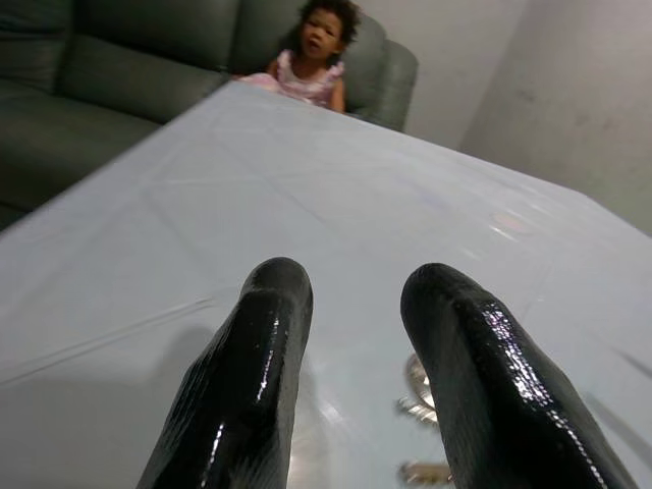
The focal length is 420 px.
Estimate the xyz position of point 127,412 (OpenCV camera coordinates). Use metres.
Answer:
(-0.064, 0.052, 0.129)

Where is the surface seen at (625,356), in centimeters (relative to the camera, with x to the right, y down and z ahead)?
(19.7, 7.4, 27.7)

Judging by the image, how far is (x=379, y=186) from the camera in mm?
446

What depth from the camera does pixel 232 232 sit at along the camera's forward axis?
0.25 metres

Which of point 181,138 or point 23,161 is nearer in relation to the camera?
point 181,138

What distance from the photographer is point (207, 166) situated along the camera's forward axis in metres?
0.34

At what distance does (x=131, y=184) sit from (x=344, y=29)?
47.48 inches

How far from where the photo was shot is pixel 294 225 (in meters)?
0.29

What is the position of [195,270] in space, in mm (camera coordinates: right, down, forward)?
(-67, 12, 206)

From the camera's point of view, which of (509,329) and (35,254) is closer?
(509,329)

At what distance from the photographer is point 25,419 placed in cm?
11.7

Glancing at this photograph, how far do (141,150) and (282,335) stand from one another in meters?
0.30

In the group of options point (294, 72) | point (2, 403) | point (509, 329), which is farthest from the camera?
point (294, 72)

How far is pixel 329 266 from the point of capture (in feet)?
0.84

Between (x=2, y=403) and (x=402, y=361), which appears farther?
(x=402, y=361)

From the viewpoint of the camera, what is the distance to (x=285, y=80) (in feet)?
4.30

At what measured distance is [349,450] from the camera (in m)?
0.14

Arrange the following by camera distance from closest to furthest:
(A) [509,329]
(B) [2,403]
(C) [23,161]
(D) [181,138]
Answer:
(A) [509,329], (B) [2,403], (D) [181,138], (C) [23,161]

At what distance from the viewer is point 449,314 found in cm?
7.9

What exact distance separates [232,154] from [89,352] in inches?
10.64

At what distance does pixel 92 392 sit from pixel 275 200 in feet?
0.69

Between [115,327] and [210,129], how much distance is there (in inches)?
12.46

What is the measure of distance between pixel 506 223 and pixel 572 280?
0.12m
